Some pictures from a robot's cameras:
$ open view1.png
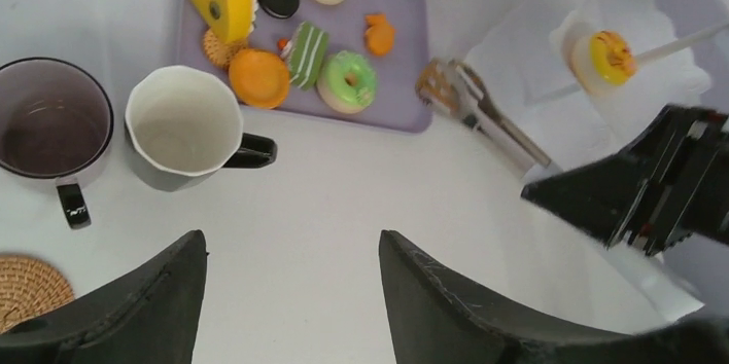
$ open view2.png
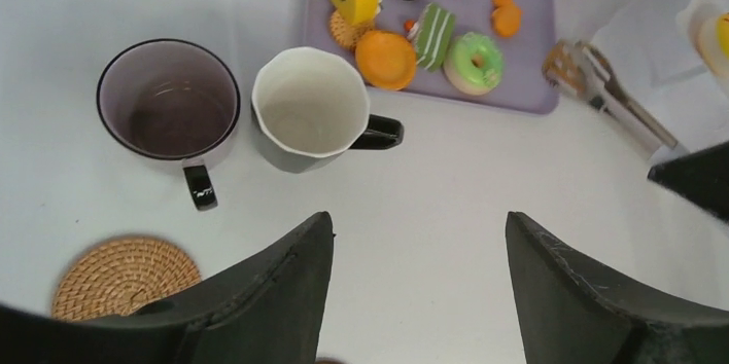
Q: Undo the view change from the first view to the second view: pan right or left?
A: Right.
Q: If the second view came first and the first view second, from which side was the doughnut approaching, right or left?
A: Right.
